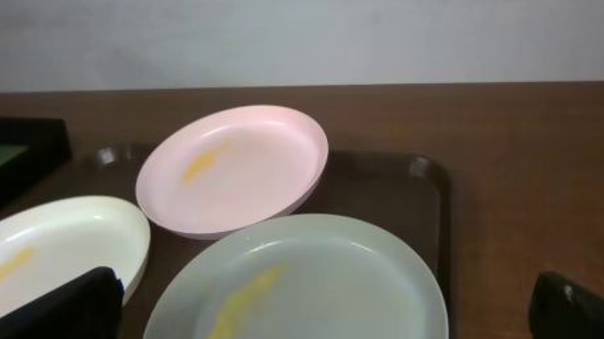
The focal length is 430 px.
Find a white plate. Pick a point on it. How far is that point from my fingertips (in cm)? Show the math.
Where the fingertips would meet: at (322, 291), depth ≈ 9.5 cm
White plate: at (307, 295), depth ≈ 30.0 cm
Ahead = object depth − fingertip depth = 30.0 − 9.5 = 20.5 cm
Right of the fingertips ≈ -1.1 cm
Down from the fingertips ≈ 7.9 cm
Straight-line distance = √(ahead² + right² + down²) = √(20.5² + (-1.1)² + 7.9²) = 22.0 cm
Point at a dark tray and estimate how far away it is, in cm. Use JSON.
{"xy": [382, 188], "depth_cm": 40.3}
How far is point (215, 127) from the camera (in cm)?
48.2
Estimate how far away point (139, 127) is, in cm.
57.9
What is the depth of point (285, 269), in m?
0.322
